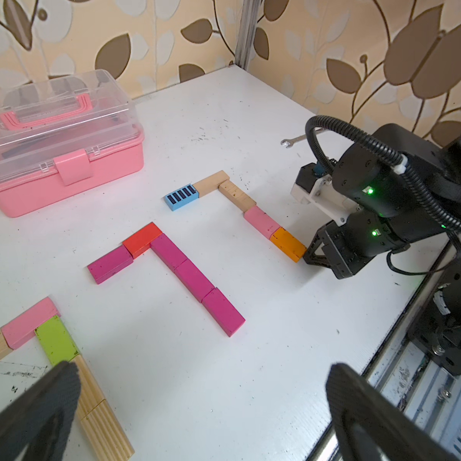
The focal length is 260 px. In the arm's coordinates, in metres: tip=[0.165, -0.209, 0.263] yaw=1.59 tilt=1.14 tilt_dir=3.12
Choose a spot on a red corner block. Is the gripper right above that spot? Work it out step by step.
Red corner block: at (143, 238)
Going straight down, the gripper lands at: (182, 424)
Gap right in the image ≈ -0.074 m
Gap up in the image ≈ 0.221 m
Image right, in the arm's axes = (cos(yaw), sin(yaw)) = (cos(1.59), sin(1.59)) = (-0.019, 1.000)
Image up, in the arm's axes = (-sin(yaw), cos(yaw)) = (-1.000, -0.019)
Move = gap right * image right + gap up * image up = -0.074 * (-0.019, 1.000) + 0.221 * (-1.000, -0.019) = (-0.220, -0.078) m
Goal = tip + move = (0.165, -0.209) + (-0.220, -0.078) = (-0.055, -0.287) m
Length of the move = sqrt((-0.220)^2 + (-0.078)^2) = 0.233 m
Lined up (within 0.02 m)? 0.233 >= 0.02, so no
